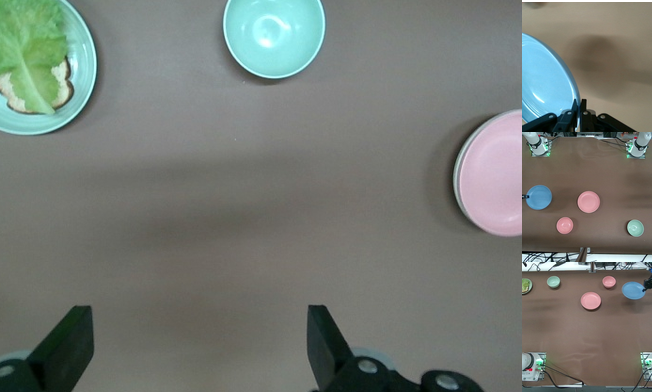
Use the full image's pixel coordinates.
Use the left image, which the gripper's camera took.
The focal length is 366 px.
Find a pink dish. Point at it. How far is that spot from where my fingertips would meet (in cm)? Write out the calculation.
Where the fingertips would meet: at (200, 313), depth ≈ 16.4 cm
Pink dish: at (495, 174), depth ≈ 58.7 cm
Ahead = object depth − fingertip depth = 58.7 − 16.4 = 42.3 cm
Right of the fingertips ≈ 45.1 cm
Down from the fingertips ≈ -6.5 cm
Straight-line distance = √(ahead² + right² + down²) = √(42.3² + 45.1² + (-6.5)²) = 62.2 cm
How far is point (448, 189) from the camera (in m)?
0.595
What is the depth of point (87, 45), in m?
0.499
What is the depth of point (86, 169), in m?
0.545
